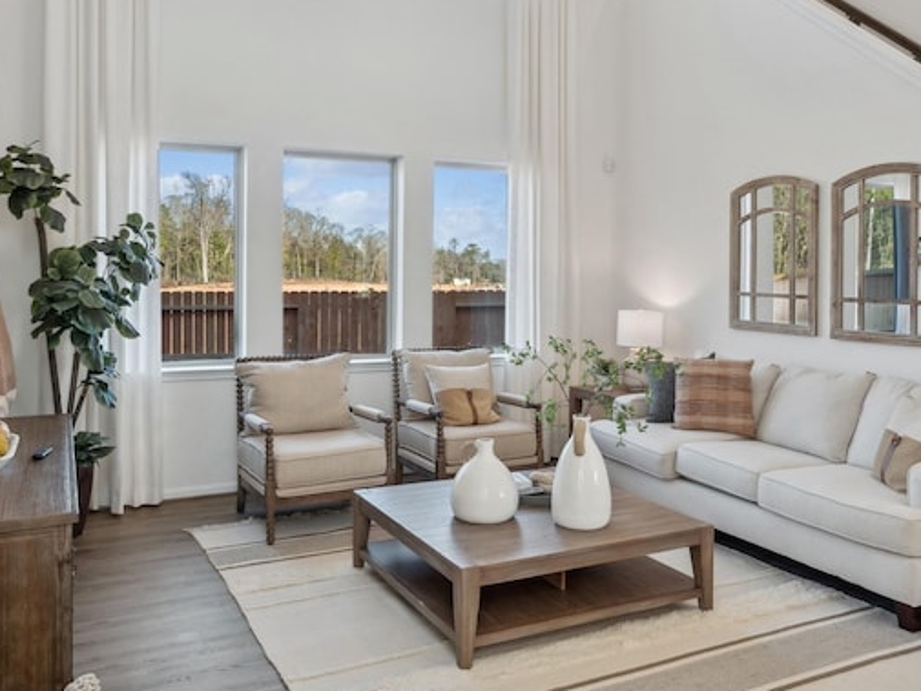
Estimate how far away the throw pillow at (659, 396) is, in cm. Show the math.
Opposite edges: (662, 361), (660, 423)
Physical span ≈ 38.4 cm
Span in pixels = sqrt((662 - 660)^2 + (423 - 361)^2) = 62 px
Focal length ≈ 850 px
Distance from the camera = focal length * physical span / span in pixels = 850 * 38.4 / 62 = 526.5 cm
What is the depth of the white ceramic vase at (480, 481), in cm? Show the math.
Opposite edges: (484, 438), (484, 524)
Physical span ≈ 36.5 cm
Span in pixels = 524 - 438 = 86 px
Distance from the camera = focal length * physical span / span in pixels = 850 * 36.5 / 86 = 360.8 cm
